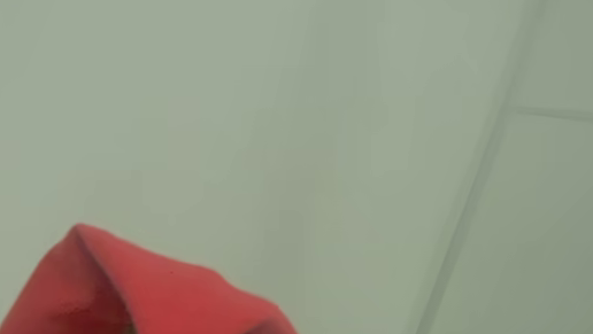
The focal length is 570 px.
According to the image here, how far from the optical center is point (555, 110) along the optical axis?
1047 millimetres

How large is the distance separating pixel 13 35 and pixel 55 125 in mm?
78

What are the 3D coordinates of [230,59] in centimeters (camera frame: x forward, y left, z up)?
(57.4, 6.7, 10.4)

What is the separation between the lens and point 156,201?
56.4 centimetres

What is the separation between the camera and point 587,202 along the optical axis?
3.346 feet

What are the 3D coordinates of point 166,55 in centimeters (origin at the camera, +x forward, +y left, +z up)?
(51.1, 11.7, 9.9)

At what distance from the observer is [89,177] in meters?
0.492

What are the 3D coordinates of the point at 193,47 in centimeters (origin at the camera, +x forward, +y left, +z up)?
(53.0, 9.5, 10.8)

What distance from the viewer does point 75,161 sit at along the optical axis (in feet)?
1.563

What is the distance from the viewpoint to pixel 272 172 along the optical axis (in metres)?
0.698

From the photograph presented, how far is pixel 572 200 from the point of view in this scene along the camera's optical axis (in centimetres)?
102.8

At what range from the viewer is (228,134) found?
0.618 m

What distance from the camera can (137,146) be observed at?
52.4cm
